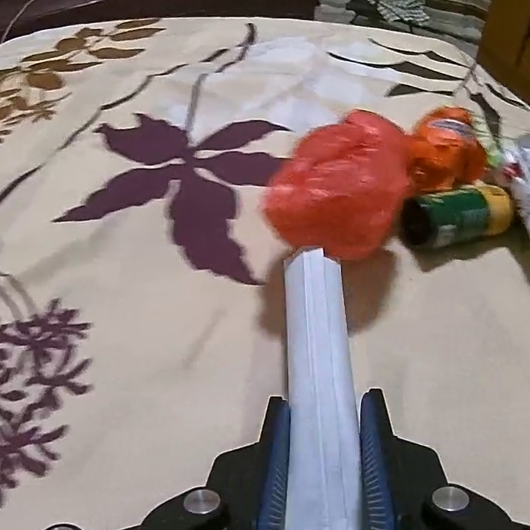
Input: In a left-right mirrored copy of this photo, which side shows the orange wrapper, left or right?
Output: Left.
Input: To bring the orange wrapper to the middle of the view, should the image content be dragged right or left?
Output: Left.
